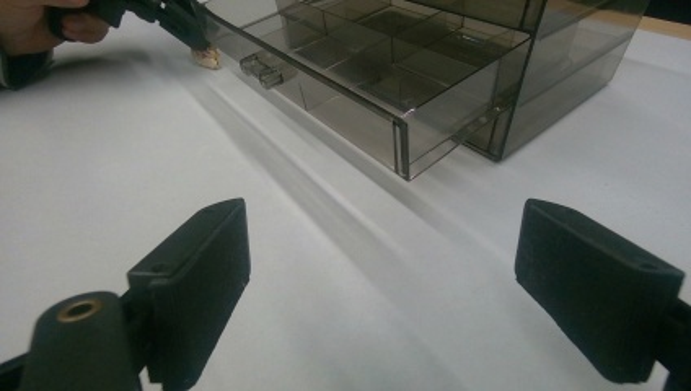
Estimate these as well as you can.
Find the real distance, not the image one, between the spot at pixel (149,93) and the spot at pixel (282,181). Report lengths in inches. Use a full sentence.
The distance separating the spot at pixel (149,93) and the spot at pixel (282,181) is roughly 6.9 in.
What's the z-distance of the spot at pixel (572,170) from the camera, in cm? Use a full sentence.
Looking through the camera, the spot at pixel (572,170) is about 19.4 cm away.
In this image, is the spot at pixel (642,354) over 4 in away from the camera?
No.
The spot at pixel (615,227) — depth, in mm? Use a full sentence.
The distance from the camera to the spot at pixel (615,227) is 164 mm.
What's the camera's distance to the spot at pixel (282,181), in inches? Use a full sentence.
The spot at pixel (282,181) is at a depth of 8.0 in.
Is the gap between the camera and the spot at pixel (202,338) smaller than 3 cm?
No.
